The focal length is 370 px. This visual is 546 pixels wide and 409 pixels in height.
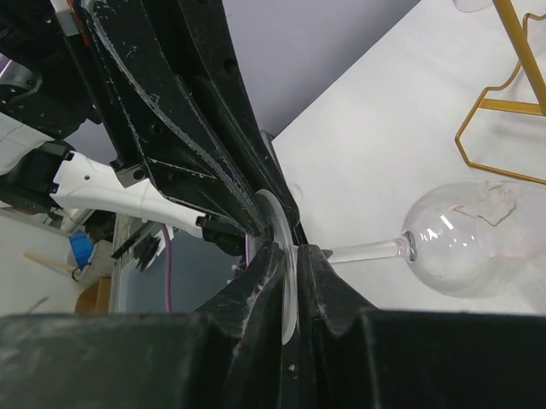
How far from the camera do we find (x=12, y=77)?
0.26 metres

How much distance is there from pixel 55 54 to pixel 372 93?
1.549 ft

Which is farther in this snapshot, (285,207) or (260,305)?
(285,207)

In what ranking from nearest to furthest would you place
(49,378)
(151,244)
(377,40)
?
(49,378), (377,40), (151,244)

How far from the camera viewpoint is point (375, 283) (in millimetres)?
448

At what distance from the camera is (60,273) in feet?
8.86

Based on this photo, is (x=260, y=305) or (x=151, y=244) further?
(x=151, y=244)

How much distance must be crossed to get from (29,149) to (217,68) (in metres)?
0.30

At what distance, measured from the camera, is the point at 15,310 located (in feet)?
7.64

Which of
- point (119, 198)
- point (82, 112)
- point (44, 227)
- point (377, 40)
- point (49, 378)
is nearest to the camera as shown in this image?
point (49, 378)

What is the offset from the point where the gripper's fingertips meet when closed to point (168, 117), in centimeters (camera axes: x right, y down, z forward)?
(-5.3, -5.5, 1.2)

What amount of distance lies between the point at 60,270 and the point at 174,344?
3106 mm

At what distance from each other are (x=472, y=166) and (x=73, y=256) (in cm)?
302.2

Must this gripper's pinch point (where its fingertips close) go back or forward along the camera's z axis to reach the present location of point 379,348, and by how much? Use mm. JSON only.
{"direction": "back", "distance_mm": 116}

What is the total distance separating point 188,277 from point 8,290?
7.318 ft

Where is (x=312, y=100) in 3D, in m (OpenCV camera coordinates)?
(0.084, -0.215, 0.759)

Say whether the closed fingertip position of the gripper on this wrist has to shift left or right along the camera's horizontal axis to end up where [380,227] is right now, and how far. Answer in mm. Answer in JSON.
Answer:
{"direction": "right", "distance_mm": 135}

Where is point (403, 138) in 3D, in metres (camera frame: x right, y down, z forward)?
(0.187, -0.094, 0.511)

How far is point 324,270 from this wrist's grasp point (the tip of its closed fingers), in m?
0.05

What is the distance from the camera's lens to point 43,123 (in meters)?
0.29

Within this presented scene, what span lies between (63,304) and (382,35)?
8.758ft

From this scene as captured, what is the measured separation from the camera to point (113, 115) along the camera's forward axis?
0.629ft

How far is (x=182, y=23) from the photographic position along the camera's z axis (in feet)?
0.54

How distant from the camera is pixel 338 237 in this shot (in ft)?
1.71

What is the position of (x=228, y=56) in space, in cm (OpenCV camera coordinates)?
(-2.1, -6.9, 17.3)

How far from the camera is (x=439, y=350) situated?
3.1 cm

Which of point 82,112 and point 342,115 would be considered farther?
point 342,115
